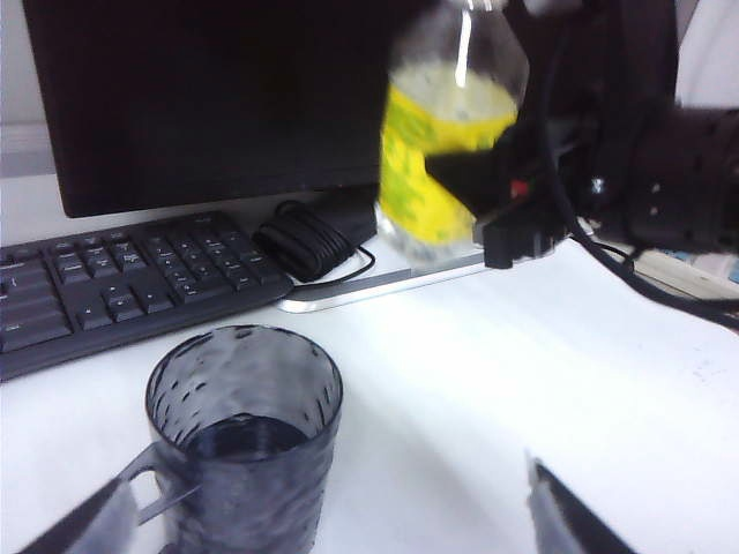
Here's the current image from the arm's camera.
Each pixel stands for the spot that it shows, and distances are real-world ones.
Between the spot at pixel (176, 256) and the spot at pixel (386, 319), the distance is 16.8 cm.
Looking at the spot at pixel (176, 256) and the spot at pixel (480, 91), the one further back is the spot at pixel (176, 256).
Out of the spot at pixel (411, 383) and the spot at pixel (247, 474), the one further from the camera is the spot at pixel (411, 383).
Between the spot at pixel (83, 82) and the spot at pixel (386, 319), the one closer to the camera is the spot at pixel (83, 82).
The depth of the spot at pixel (32, 82) is 35.5 cm.
